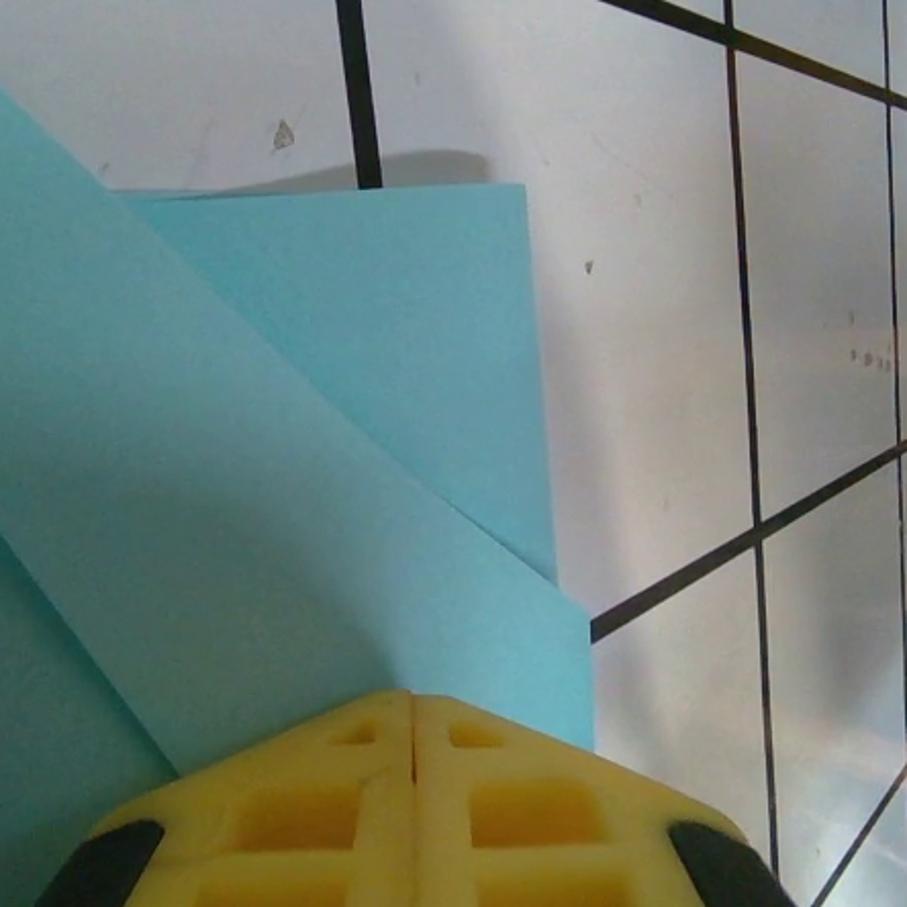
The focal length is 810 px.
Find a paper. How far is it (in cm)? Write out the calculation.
Pixel: (237, 552)
Opposite edges: (53, 600), (275, 352)
Span in pixels = sqrt((275 - 53)^2 + (600 - 352)^2) = 333 px
Actual span: about 3.2 cm
Distance = focal length * actual span / span in pixels = 810 * 3.2 / 333 = 7.8 cm
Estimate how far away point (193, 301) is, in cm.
7.8
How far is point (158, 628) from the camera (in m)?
0.08
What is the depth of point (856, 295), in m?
0.21
